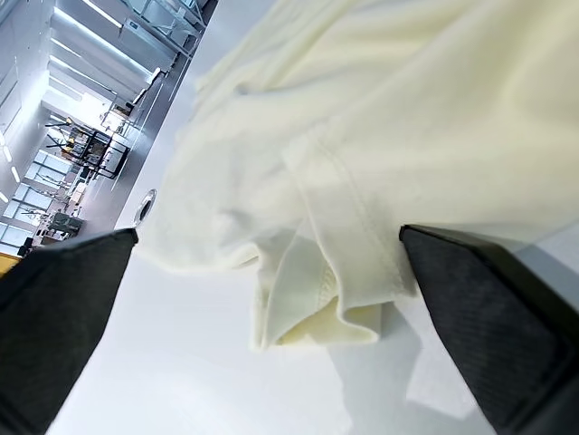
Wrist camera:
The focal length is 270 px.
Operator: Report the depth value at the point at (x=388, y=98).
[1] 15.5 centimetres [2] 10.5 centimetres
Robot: [2] 10.5 centimetres
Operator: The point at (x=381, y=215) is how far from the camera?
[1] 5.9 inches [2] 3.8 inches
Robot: [2] 3.8 inches
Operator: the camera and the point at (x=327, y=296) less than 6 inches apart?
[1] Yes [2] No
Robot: [1] Yes
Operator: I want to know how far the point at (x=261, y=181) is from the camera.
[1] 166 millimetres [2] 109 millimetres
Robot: [1] 166 millimetres
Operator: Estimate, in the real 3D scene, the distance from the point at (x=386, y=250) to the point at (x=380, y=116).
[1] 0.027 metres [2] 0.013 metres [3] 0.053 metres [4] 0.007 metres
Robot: [3] 0.053 metres
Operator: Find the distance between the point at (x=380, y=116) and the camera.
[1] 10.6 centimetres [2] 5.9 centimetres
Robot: [1] 10.6 centimetres
